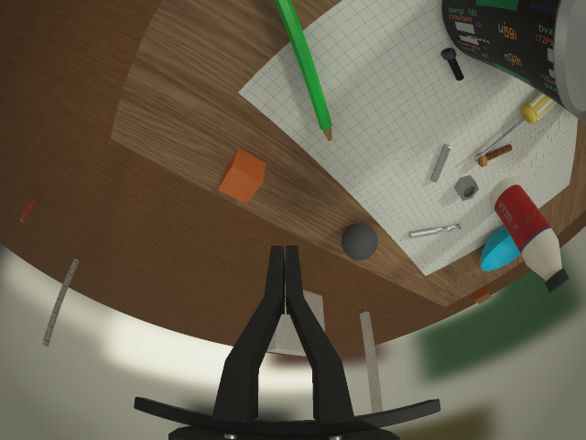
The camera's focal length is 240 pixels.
(1) Compared to the surface at (x=233, y=140), how much farther from the lens is the ball near (x=359, y=241)?
Solution: 5.2 centimetres.
(2) Give the depth of the pencil near (x=306, y=64) relative to the camera.
Solution: 13.8 centimetres.
(3) Order the bolt near (x=452, y=63) and the nut near (x=463, y=185) by distance to the camera: which is closest?
Solution: The bolt.
(4) From the camera, how far is the surface at (x=104, y=149)?
Solution: 101.3 centimetres.
(5) how far away is the block near (x=242, y=176) from the camera in this shot
Solution: 18.5 centimetres.
(6) The surface at (x=273, y=132) further away than the surface at (x=92, y=214)? Reply YES or NO.
Solution: NO.
